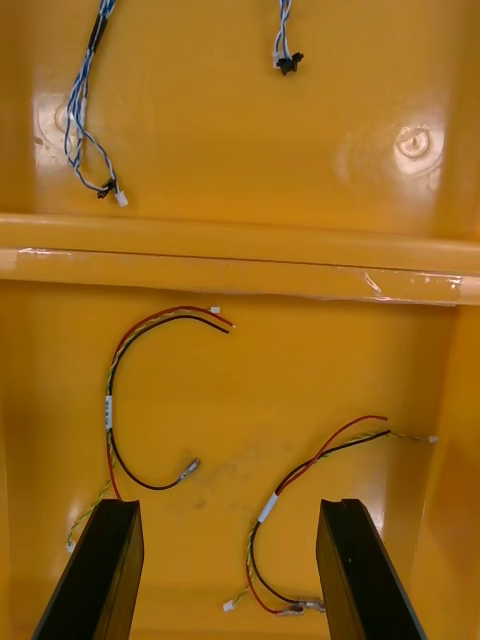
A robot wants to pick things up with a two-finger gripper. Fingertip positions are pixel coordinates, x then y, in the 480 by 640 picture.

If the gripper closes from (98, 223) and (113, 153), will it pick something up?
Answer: Yes

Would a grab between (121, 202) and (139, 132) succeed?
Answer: No

